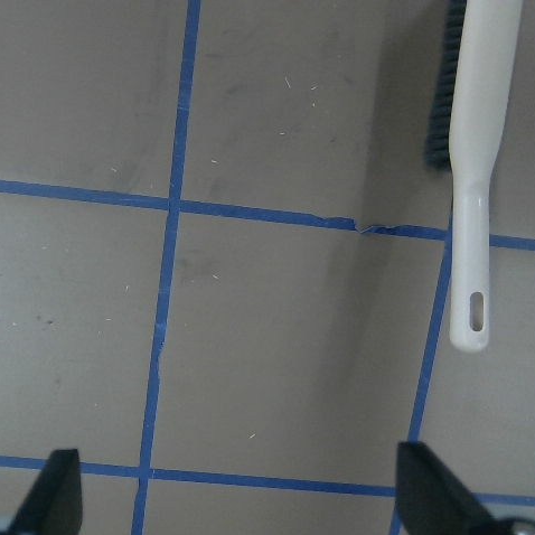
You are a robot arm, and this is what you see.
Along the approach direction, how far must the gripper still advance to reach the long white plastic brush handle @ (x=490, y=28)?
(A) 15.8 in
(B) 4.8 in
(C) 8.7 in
C
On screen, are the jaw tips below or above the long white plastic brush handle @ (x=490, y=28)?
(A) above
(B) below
B
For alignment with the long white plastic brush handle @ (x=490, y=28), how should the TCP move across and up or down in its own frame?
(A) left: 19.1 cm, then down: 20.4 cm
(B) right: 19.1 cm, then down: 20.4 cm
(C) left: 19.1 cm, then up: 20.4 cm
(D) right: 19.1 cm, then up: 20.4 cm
D
